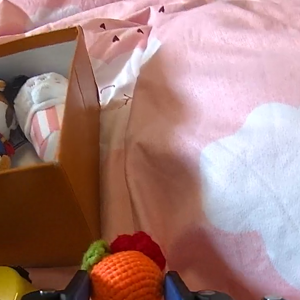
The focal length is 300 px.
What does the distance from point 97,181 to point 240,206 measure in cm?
14.2

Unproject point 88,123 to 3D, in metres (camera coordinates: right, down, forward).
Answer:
(-0.054, -0.025, 0.270)

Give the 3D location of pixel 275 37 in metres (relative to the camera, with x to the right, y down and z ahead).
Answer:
(0.112, -0.105, 0.246)

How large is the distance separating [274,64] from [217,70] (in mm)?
47

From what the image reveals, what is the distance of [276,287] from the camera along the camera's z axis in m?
0.141

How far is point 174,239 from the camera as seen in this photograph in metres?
0.190

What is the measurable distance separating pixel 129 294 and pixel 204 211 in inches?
2.79

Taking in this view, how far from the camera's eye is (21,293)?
0.159 metres

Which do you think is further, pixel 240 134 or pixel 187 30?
pixel 187 30

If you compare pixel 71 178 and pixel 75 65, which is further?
pixel 75 65

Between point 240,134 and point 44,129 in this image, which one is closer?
point 240,134

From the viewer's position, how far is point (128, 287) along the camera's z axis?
0.120 m

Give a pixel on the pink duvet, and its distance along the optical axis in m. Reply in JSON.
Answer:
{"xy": [276, 65], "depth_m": 0.203}

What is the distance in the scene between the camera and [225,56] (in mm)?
248

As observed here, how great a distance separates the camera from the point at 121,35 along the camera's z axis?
417mm

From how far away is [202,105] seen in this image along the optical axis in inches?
8.45

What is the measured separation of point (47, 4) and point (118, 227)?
0.558m

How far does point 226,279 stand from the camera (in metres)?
0.171
